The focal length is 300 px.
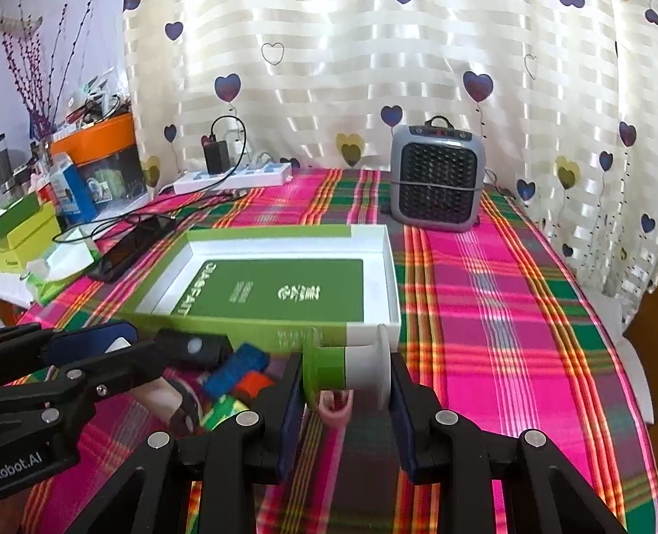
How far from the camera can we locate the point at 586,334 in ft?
0.67

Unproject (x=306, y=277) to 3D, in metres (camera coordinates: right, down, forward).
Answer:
(-0.023, 0.011, 0.299)

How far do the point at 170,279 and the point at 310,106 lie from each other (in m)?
0.44

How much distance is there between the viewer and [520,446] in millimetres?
56

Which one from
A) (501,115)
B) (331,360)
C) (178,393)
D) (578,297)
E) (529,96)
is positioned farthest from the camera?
(501,115)

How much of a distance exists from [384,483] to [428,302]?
165 millimetres

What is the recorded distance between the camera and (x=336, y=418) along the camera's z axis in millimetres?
163

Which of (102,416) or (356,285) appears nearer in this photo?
(102,416)

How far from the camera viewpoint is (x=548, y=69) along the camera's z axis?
369 millimetres

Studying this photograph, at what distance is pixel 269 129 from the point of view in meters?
0.58

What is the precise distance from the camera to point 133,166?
54.9 centimetres

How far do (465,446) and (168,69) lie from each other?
0.79 meters

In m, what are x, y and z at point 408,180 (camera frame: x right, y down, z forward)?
(0.095, -0.106, 0.345)

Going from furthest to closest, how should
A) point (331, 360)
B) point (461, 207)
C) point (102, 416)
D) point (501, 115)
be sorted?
point (501, 115) → point (461, 207) → point (102, 416) → point (331, 360)

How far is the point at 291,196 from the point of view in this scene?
0.50m

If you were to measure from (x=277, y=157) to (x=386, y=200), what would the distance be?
293mm

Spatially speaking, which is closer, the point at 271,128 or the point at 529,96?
the point at 529,96

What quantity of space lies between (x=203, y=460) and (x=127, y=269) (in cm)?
37.3

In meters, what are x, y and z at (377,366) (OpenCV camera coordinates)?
(0.017, 0.035, 0.099)

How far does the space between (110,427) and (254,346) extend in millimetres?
142

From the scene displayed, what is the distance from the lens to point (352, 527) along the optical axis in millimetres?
115

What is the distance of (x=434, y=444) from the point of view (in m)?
0.07

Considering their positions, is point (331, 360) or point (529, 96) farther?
point (529, 96)
